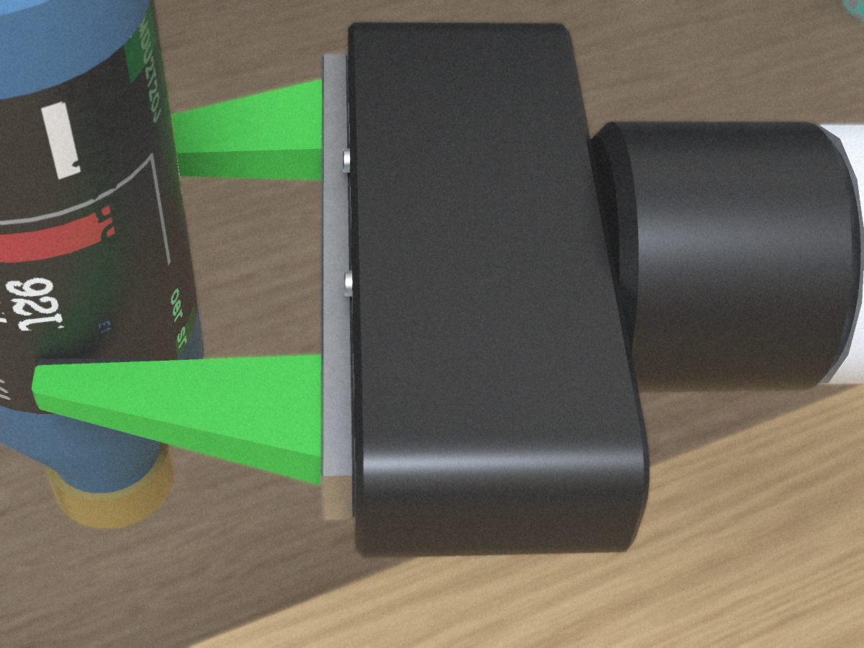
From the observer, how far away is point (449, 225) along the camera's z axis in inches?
9.94

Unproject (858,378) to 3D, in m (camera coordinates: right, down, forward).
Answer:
(0.088, 0.011, 0.265)

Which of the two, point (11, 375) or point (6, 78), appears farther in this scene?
point (11, 375)

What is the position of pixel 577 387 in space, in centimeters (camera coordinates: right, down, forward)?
(2.6, 1.1, 22.9)

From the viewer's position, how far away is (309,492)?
4.950ft

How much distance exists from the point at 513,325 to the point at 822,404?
487mm

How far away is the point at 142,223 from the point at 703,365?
11.1 centimetres

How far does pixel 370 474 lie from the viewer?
218mm

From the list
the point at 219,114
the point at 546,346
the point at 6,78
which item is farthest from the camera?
the point at 219,114

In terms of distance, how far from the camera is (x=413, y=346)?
23.3 cm

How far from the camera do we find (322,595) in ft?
1.933

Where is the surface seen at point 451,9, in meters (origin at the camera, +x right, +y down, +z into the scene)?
(0.034, -0.545, 2.230)

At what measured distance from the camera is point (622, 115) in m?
2.041

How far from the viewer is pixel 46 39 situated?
192 mm

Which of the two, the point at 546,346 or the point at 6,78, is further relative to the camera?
the point at 546,346

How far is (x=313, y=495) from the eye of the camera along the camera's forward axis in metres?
1.506

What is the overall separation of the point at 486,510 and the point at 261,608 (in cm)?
122.4

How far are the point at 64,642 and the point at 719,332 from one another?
1243 mm

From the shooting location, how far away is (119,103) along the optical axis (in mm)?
211

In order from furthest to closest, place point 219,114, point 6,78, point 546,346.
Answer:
point 219,114 > point 546,346 > point 6,78

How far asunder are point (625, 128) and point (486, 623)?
1.208ft
